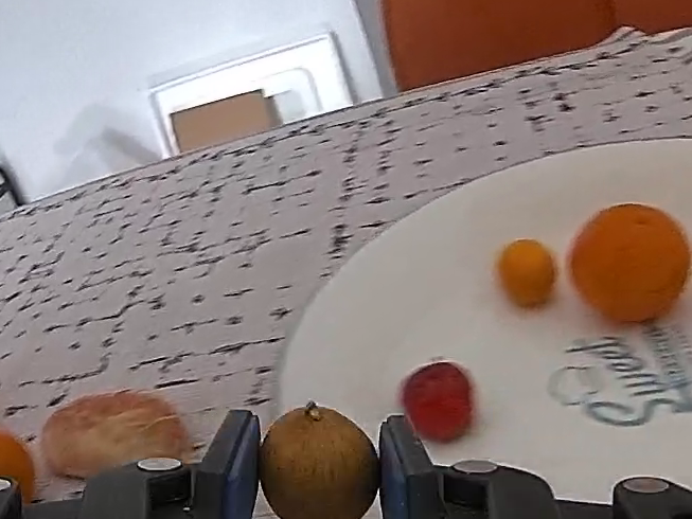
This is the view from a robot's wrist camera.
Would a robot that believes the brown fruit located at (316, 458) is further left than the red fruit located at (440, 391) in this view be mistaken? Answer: no
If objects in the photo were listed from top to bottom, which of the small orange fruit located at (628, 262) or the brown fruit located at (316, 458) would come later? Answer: the brown fruit
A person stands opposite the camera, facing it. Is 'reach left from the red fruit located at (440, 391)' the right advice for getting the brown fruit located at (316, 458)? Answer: no
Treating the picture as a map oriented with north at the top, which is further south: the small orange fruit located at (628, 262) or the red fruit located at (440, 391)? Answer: the red fruit
